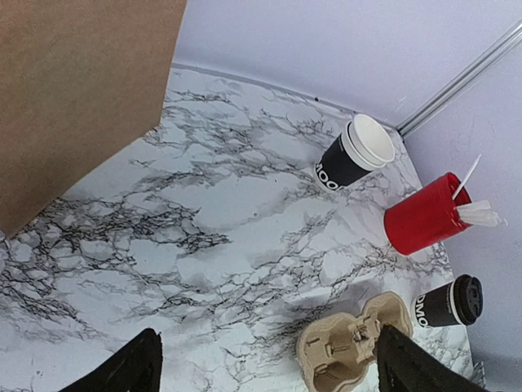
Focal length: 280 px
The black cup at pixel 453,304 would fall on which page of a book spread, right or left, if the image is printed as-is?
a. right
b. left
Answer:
a.
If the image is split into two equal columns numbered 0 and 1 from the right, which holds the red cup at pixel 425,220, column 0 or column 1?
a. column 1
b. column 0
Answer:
b.
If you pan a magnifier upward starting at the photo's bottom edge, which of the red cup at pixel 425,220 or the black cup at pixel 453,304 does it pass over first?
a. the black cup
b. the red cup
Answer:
a.
